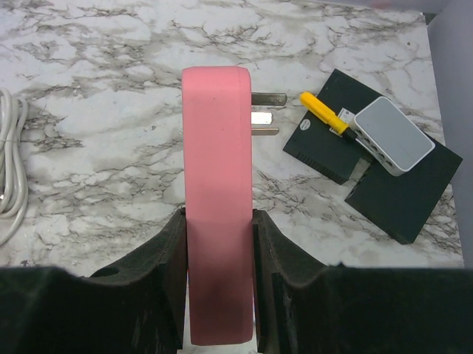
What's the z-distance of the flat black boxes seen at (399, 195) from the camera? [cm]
around 40.1 centimetres

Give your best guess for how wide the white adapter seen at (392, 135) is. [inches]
around 4.1 inches

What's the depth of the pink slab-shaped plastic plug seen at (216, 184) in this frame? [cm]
around 12.5 centimetres

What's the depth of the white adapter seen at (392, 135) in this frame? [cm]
around 40.3 centimetres

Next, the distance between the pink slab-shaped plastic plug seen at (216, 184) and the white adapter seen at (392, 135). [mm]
around 363 millimetres

